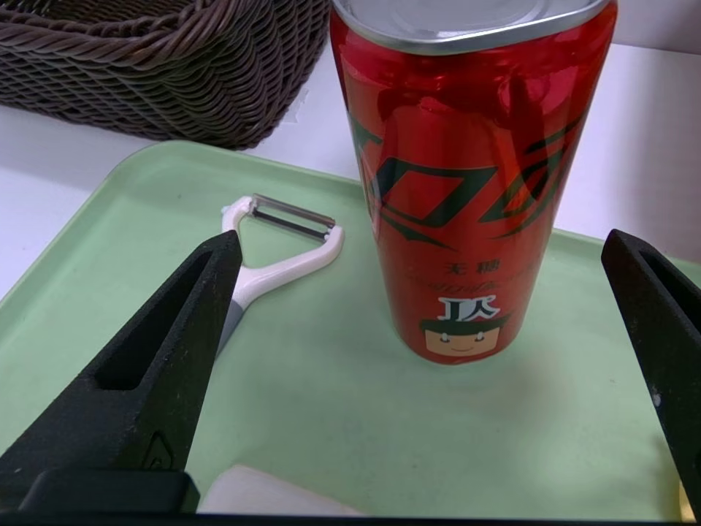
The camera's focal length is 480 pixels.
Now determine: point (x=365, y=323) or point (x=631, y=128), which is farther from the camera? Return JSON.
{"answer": "point (x=631, y=128)"}
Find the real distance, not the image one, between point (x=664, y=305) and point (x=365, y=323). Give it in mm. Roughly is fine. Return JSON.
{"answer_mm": 143}
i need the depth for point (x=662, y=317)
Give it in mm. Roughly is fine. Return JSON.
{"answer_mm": 87}
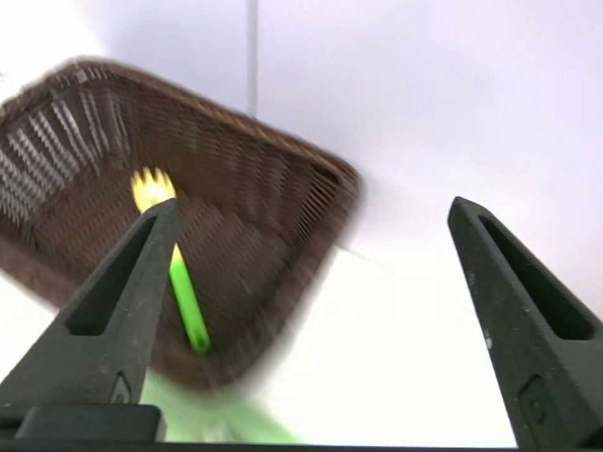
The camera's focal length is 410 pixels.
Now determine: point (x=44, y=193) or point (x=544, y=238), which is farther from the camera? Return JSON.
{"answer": "point (x=44, y=193)"}
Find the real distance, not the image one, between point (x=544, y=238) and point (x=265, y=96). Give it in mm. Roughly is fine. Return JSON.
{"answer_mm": 227}
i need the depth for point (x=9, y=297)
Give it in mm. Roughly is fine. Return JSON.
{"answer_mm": 333}
